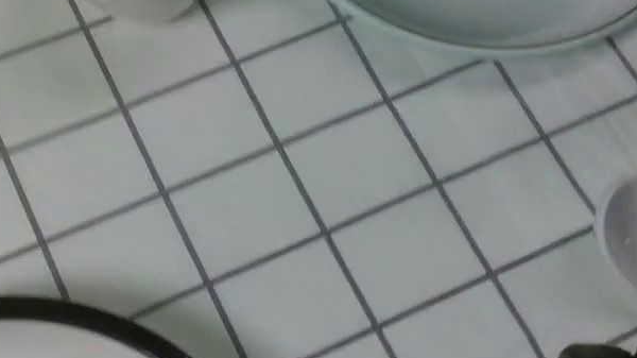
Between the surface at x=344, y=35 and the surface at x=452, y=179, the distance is 2.9 inches.
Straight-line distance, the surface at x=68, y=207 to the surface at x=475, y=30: 6.8 inches.
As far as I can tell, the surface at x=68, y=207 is 13.7 inches from the camera.
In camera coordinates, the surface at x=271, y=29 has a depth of 15.2 inches.
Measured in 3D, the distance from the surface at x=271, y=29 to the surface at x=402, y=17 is 2.1 inches.
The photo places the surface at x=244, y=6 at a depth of 15.3 inches.
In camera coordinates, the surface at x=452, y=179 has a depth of 14.5 inches.
